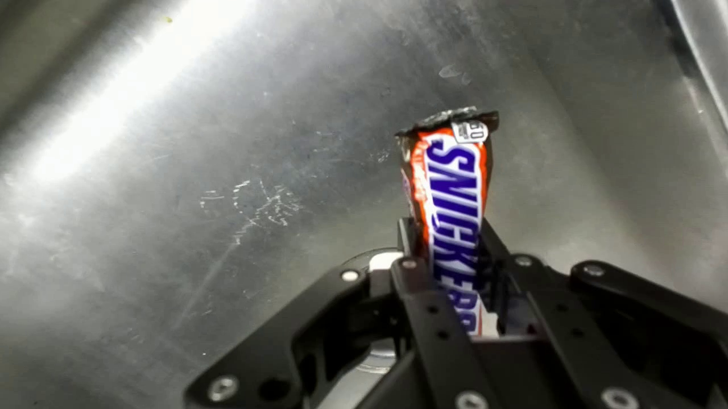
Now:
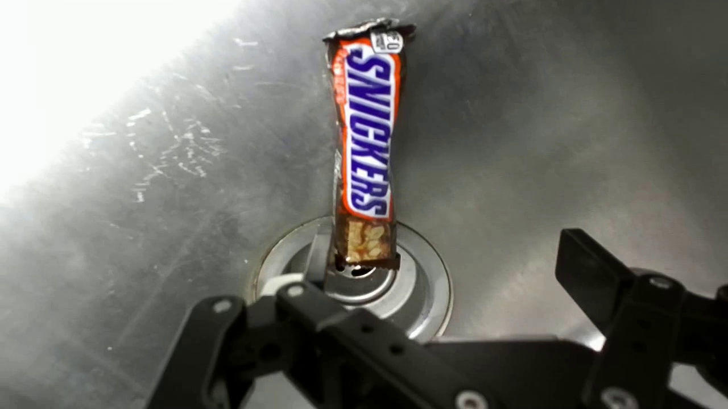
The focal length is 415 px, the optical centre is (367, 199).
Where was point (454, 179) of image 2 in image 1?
hidden
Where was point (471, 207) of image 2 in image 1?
hidden
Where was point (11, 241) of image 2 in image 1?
[138, 275]
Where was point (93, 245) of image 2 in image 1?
[199, 276]
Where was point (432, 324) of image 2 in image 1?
hidden
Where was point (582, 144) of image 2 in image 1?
[563, 195]
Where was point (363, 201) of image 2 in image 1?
hidden
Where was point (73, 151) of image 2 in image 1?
[191, 210]
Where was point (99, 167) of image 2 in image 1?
[210, 221]
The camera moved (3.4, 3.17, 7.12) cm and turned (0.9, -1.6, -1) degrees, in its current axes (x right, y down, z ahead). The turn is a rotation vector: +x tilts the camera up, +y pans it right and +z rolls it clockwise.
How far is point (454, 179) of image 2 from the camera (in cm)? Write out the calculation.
In image 1: hidden, so can't triangulate
Depth by eye ≈ 21.2 cm
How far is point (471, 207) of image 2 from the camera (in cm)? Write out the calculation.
In image 1: hidden, so can't triangulate
Depth by eye ≈ 21.9 cm
